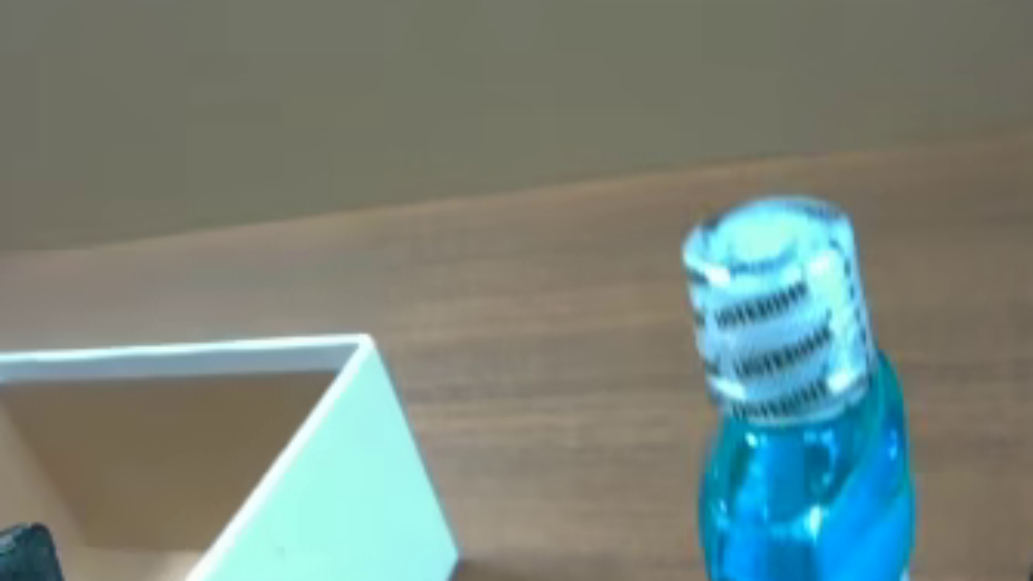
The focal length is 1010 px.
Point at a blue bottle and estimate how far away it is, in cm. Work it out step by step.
Position in the image: (805, 496)
Edge pixels: (700, 502), (908, 475)
Apparent size = sqrt((908 - 700)^2 + (502 - 475)^2) = 210 px
True size: about 3.9 cm
Depth = focal length * true size / apparent size = 1010 * 3.9 / 210 = 18.8 cm
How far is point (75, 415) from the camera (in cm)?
38.6
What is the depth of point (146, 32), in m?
0.675
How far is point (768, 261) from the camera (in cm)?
17.0
